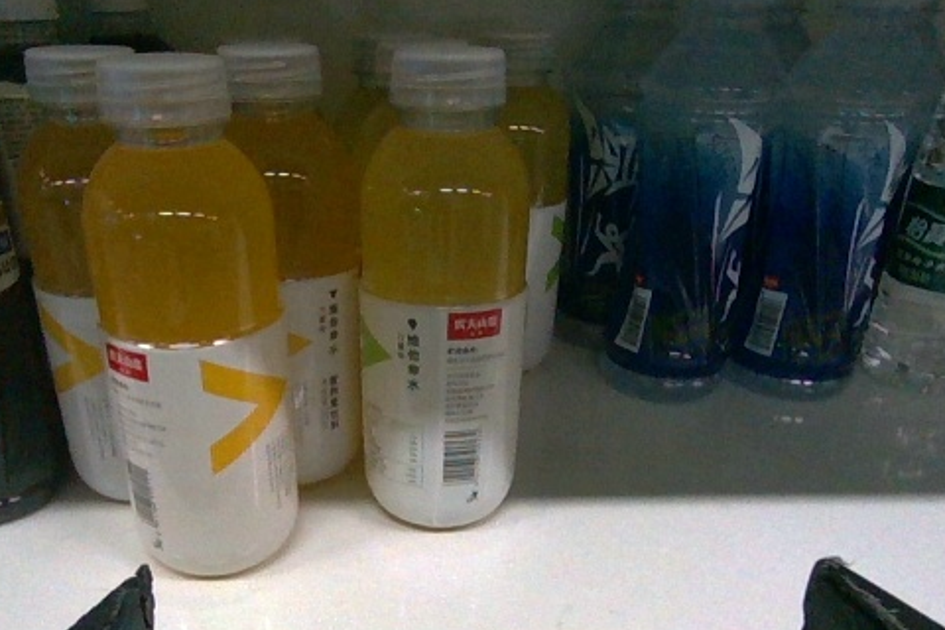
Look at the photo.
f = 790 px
Input: What is the depth value of the yellow drink bottles? Tell me briefly.
Output: The camera sees the yellow drink bottles at a depth of 10 inches.
Input: How long is the yellow drink bottles, as best you can tell? Tell me briefly.
Output: The span of the yellow drink bottles along its longest direction is 7 inches.
Input: Test: the yellow drink bottles width greater than 1.2 inches?
Output: yes
